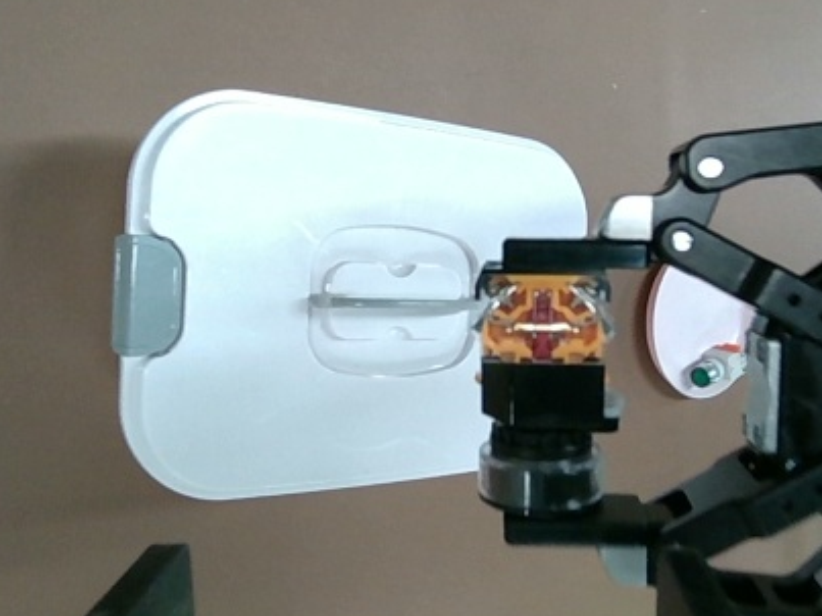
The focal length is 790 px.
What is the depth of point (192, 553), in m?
0.603
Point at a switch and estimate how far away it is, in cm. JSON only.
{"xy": [549, 337], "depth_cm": 20.9}
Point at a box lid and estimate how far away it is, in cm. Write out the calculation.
Location: (266, 304)
Edge pixels: (308, 492), (372, 110)
Size in the image = sqrt((372 - 308)^2 + (492 - 110)^2) = 387 px
Real size: about 24.2 cm
Depth = focal length * real size / size in the image = 790 * 24.2 / 387 = 49.4 cm
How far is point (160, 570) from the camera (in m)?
0.137
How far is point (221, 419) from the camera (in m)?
0.454
